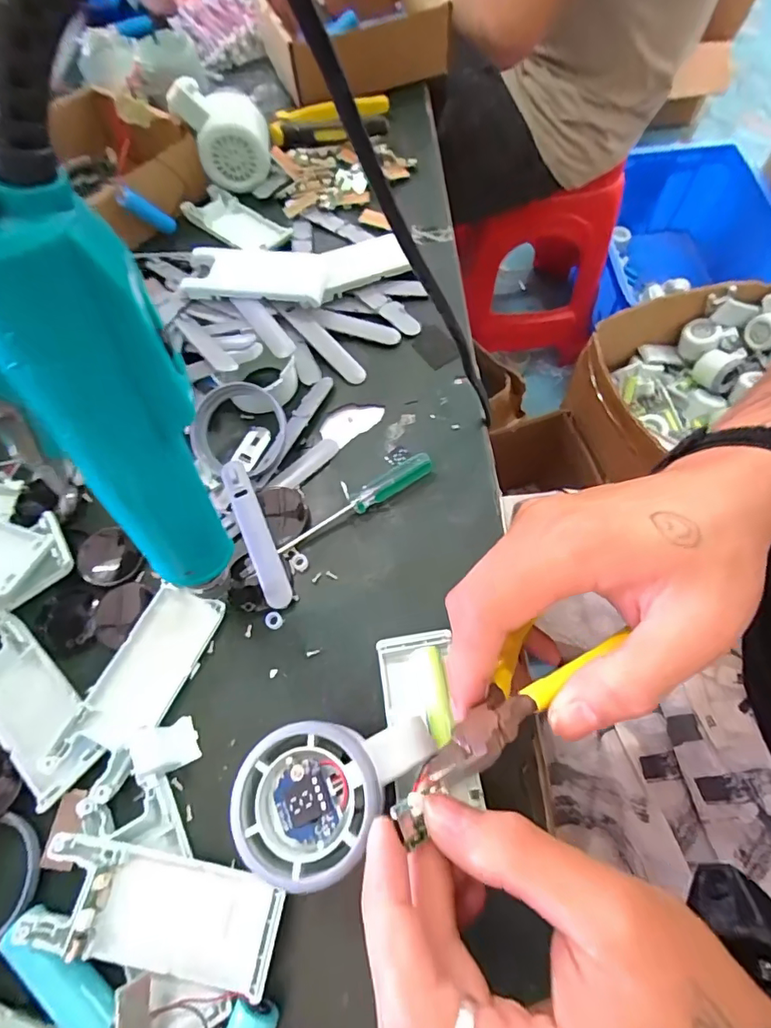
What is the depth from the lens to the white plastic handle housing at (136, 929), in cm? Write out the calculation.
Opposite edges: (22, 917), (268, 974)
True size parallel to the image plane: about 10.9 cm
Size in pixels = sqrt((268 - 22)^2 + (974 - 917)^2) = 253 px
Focal length: about 490 px
Distance = focal length * true size / size in pixels = 490 * 10.9 / 253 = 21.1 cm
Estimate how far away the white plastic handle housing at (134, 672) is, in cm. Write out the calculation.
Opposite edges: (199, 596), (72, 783)
True size parallel to the image plane: about 11.8 cm
Size in pixels = sqrt((199 - 72)^2 + (783 - 596)^2) = 226 px
Distance = focal length * true size / size in pixels = 490 * 11.8 / 226 = 25.6 cm
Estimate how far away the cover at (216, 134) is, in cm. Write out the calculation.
Opposite edges: (183, 76), (251, 193)
True size parallel to the image plane: about 11.4 cm
Size in pixels = sqrt((251 - 183)^2 + (193 - 76)^2) = 135 px
Distance = focal length * true size / size in pixels = 490 * 11.4 / 135 = 41.4 cm
